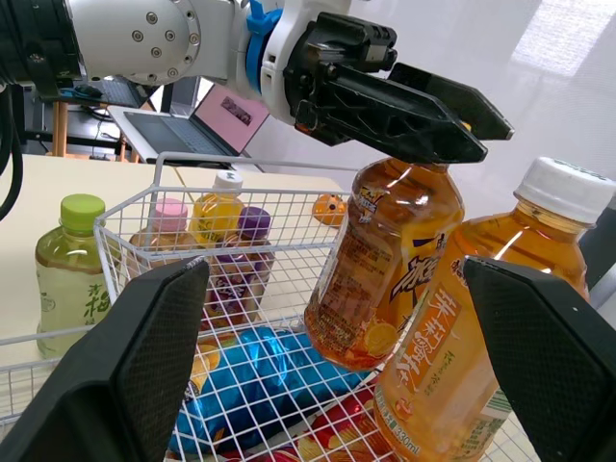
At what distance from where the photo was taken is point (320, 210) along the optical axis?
0.741 metres

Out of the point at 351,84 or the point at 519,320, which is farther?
the point at 351,84

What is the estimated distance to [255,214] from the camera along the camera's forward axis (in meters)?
0.405

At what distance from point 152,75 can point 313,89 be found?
104mm

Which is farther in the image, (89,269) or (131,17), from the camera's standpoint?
(89,269)

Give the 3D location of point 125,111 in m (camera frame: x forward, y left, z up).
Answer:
(1.073, 0.525, 0.355)

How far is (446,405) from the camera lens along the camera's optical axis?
0.608ft

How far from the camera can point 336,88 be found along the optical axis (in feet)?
0.613

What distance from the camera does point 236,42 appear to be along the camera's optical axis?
226 mm

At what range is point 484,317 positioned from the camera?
0.095 meters

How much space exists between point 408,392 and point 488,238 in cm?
9.8

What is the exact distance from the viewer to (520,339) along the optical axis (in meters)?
0.078

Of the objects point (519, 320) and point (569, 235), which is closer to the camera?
point (519, 320)

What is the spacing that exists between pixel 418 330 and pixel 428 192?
0.240ft

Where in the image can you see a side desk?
(69,185)

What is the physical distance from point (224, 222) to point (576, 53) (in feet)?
2.259

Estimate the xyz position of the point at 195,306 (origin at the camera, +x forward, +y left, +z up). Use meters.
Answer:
(0.092, 0.028, -0.018)

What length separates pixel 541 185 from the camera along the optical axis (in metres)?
0.150
